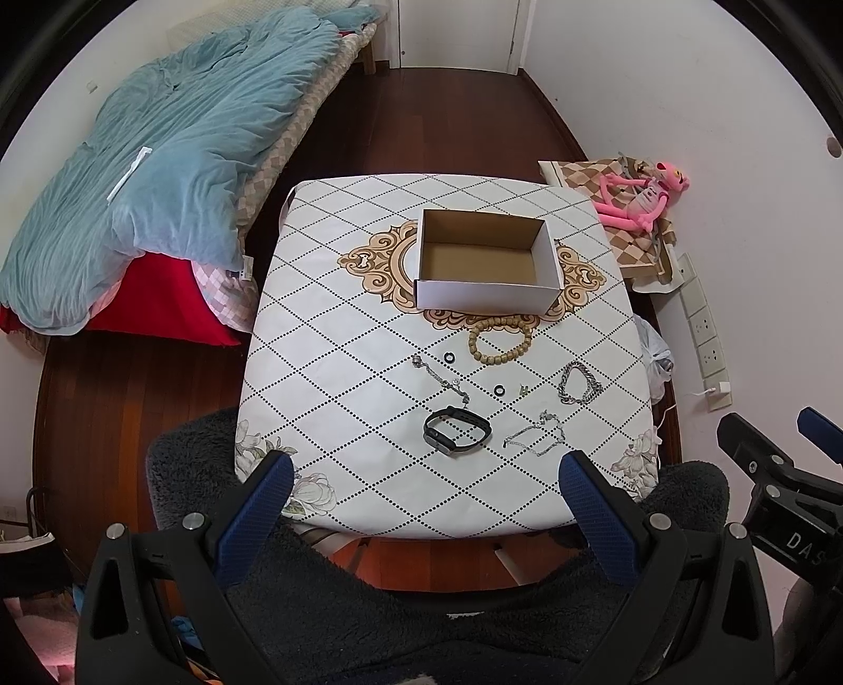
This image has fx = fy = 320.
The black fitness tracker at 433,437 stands 3.0 centimetres high.
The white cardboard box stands 6.9 centimetres high.
